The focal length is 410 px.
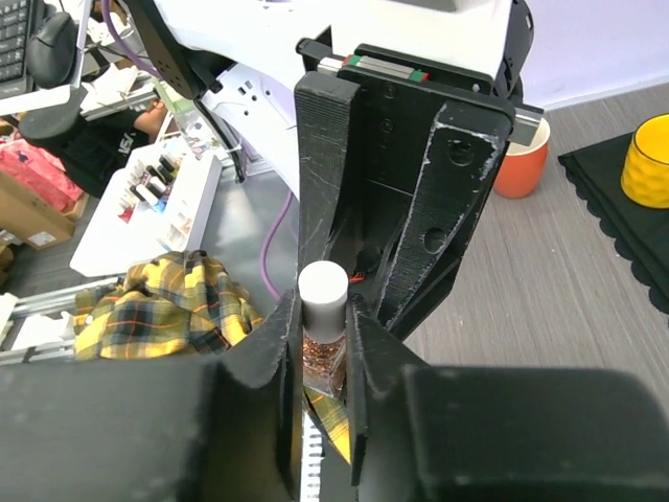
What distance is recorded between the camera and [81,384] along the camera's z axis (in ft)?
0.11

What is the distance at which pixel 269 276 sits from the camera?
2.217ft

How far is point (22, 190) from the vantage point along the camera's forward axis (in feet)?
7.25

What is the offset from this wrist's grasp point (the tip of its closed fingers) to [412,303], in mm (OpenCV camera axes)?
(33, 3, 12)

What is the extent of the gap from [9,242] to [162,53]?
276.2 cm

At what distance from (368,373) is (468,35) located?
0.11 meters

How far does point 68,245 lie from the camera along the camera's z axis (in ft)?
7.82

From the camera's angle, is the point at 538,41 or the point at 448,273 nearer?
the point at 448,273

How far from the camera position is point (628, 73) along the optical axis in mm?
654

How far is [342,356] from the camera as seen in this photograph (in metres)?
0.15

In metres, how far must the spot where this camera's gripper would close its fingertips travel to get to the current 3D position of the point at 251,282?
0.55

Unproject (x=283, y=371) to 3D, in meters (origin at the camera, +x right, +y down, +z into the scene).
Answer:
(-0.009, 0.022, 0.074)

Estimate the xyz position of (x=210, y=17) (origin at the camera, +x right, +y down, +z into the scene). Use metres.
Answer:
(-0.098, -0.183, 0.318)

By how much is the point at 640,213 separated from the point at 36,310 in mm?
1030

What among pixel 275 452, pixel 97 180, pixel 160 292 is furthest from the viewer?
pixel 97 180

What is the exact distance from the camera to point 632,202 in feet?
1.74

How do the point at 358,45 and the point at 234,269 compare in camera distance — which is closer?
the point at 358,45

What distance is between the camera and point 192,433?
36mm

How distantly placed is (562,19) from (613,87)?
147mm

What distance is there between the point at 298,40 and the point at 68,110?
1.64m

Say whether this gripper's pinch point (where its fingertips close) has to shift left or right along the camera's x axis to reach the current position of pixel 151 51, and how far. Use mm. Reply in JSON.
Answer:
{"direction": "left", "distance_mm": 178}

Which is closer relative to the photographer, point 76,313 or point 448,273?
point 448,273

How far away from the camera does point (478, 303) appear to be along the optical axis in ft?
1.75

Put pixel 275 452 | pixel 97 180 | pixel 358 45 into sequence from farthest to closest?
1. pixel 97 180
2. pixel 358 45
3. pixel 275 452

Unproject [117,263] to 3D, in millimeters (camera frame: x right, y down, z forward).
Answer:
(-402, 23, 749)

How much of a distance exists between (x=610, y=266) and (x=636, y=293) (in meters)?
0.04

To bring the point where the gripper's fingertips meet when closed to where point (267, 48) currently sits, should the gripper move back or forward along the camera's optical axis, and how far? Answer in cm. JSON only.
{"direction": "forward", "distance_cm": 14.3}
